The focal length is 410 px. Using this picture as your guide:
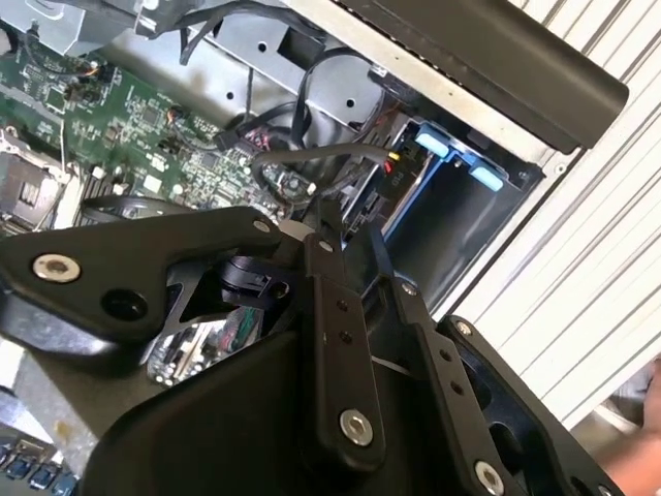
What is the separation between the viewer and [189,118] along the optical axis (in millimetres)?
338

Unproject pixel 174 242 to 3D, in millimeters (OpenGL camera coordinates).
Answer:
(-33, 1, -86)

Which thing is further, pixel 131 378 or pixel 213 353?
pixel 213 353

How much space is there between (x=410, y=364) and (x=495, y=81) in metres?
0.137

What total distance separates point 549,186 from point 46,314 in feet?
0.649

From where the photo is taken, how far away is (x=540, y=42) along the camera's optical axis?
0.169m

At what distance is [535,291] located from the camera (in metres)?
0.389

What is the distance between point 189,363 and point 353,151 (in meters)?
0.314

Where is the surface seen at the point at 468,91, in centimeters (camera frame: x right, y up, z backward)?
(6.0, 6.7, -17.6)

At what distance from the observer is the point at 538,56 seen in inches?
6.67

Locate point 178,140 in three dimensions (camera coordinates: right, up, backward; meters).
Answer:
(-0.128, 0.091, -0.344)

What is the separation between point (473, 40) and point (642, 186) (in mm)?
275

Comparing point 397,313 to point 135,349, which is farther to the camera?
point 397,313

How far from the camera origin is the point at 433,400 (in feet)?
0.254

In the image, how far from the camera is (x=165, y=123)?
0.340 m

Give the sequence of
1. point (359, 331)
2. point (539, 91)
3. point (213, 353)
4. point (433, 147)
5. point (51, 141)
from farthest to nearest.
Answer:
point (213, 353)
point (51, 141)
point (433, 147)
point (539, 91)
point (359, 331)

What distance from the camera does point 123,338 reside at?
2.47 inches

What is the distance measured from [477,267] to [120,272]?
0.178 meters

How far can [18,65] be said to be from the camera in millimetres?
331

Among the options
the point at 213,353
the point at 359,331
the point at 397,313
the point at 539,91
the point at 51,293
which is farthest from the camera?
the point at 213,353

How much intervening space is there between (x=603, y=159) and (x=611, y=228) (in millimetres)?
65

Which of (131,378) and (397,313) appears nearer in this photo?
(131,378)

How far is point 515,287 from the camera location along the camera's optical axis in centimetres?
38.9
